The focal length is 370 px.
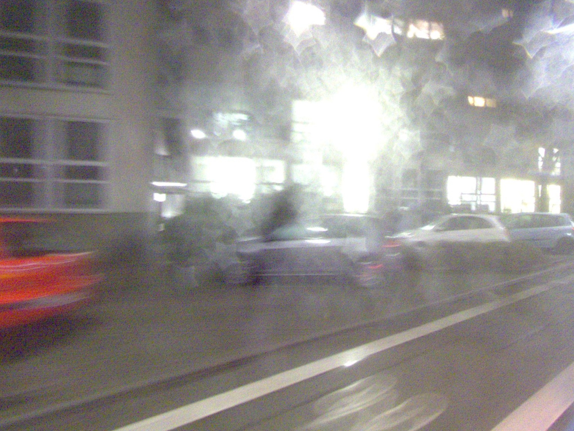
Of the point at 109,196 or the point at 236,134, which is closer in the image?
the point at 109,196

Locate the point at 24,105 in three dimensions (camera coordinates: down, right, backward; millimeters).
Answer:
(-3208, -7935, -11709)

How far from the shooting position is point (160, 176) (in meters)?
20.0

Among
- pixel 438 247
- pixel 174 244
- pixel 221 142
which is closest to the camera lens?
pixel 438 247

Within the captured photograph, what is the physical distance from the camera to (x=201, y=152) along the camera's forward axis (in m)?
19.6

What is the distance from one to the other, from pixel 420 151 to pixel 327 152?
631 cm

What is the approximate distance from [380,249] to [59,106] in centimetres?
1073

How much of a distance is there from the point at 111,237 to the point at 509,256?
37.5 ft

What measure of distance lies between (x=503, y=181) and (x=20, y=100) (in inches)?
1299

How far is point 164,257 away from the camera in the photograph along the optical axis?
1178 cm

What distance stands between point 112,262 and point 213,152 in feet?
33.2

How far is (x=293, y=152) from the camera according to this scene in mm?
20361

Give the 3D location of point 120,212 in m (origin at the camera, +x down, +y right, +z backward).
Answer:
(-0.10, -5.49, -12.64)

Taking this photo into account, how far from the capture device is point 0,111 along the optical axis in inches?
462

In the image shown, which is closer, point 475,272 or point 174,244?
point 475,272

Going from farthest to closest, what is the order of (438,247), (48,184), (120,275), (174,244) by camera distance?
1. (48,184)
2. (174,244)
3. (438,247)
4. (120,275)

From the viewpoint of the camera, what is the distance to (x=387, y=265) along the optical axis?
7.33 metres

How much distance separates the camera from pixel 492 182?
29946mm

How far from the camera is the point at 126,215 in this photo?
13505mm

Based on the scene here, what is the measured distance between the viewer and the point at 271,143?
2018cm

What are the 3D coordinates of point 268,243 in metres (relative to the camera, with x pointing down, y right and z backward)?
(0.55, -0.38, -7.81)

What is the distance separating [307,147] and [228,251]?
15245 mm

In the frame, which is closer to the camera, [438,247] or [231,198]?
[438,247]
